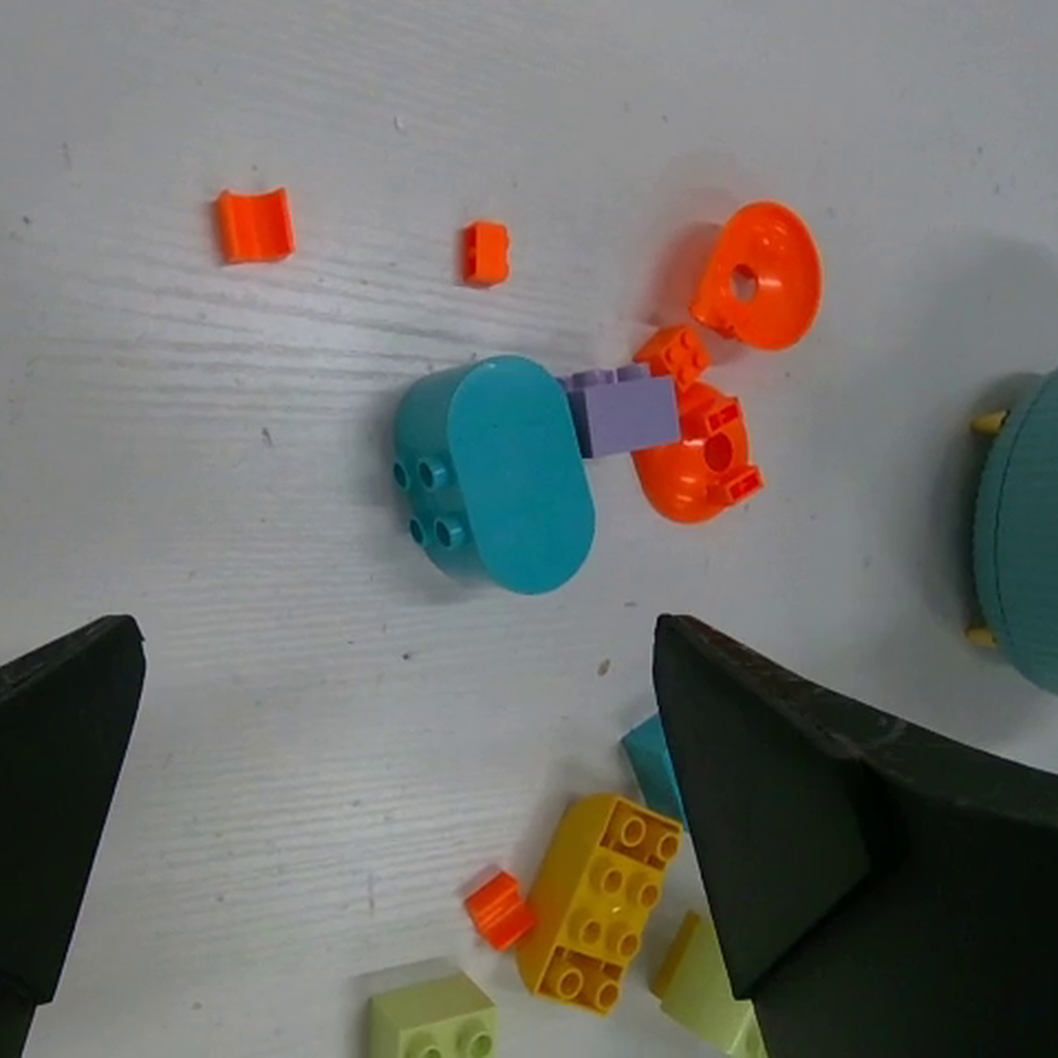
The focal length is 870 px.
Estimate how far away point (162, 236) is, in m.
0.211
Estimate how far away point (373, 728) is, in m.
0.243
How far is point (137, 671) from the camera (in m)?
0.151
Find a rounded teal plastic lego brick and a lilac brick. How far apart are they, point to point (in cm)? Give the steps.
Rounded teal plastic lego brick: pixel (490, 472), depth ≈ 21.9 cm
Lilac brick: pixel (627, 406), depth ≈ 23.8 cm
Gap in the image plane ≈ 4.4 cm
Depth gap = 23.8 − 21.9 = 1.9 cm
Straight-line distance = √(gap in the image plane² + depth gap²) = √(4.4² + 1.9²) = 4.8 cm
